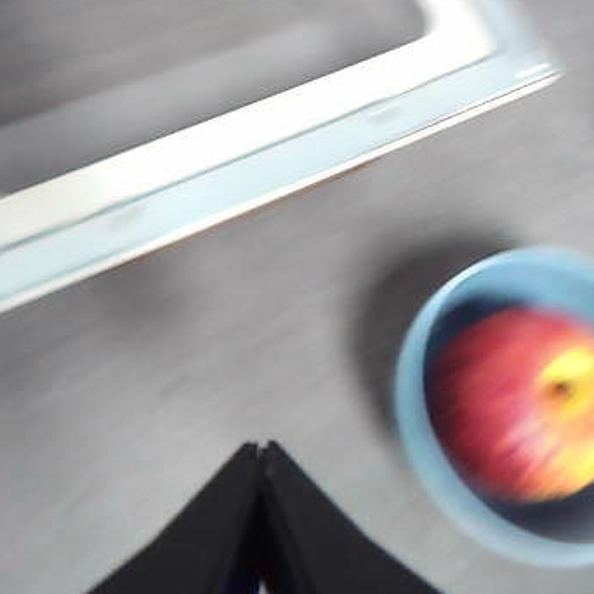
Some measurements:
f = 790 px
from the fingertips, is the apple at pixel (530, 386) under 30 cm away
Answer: yep
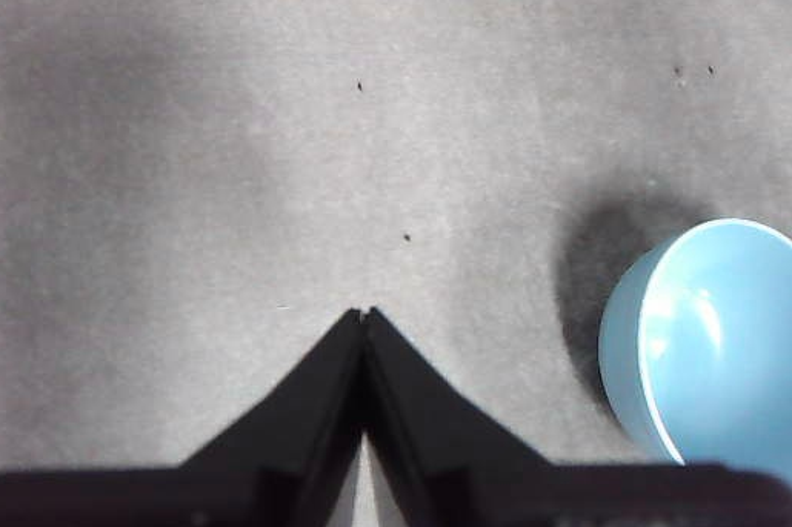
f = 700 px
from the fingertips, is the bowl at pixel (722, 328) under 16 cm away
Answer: nope
